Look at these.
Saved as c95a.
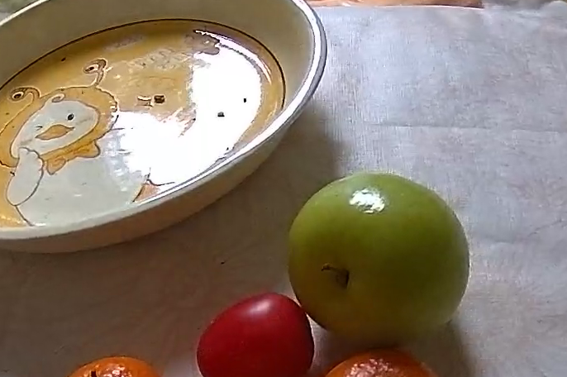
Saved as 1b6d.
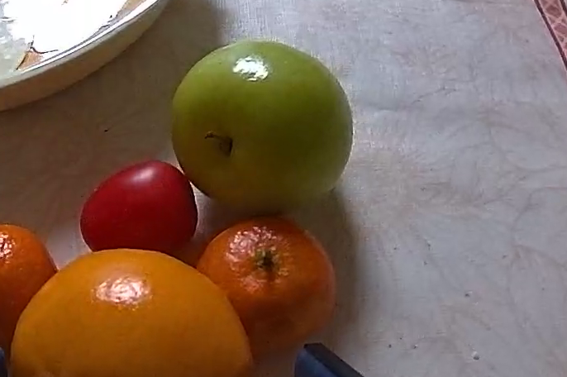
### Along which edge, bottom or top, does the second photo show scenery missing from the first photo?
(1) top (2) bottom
2

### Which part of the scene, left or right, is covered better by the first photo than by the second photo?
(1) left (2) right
1

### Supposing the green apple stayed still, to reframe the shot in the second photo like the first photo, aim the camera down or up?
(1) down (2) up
2

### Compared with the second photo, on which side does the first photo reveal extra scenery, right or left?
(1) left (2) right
1

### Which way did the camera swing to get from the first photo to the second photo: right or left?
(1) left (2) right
2

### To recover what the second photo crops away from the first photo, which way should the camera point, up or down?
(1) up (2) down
1

